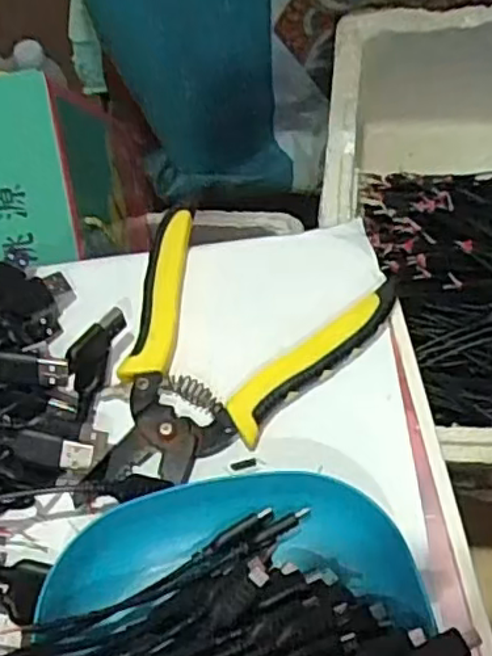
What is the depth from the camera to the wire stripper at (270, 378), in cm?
34.1
